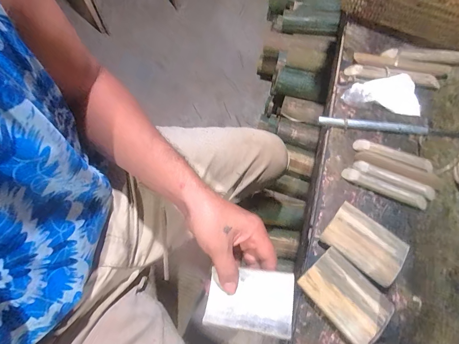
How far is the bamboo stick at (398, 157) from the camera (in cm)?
43.4
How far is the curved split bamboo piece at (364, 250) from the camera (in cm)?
38.4
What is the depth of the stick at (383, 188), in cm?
41.7
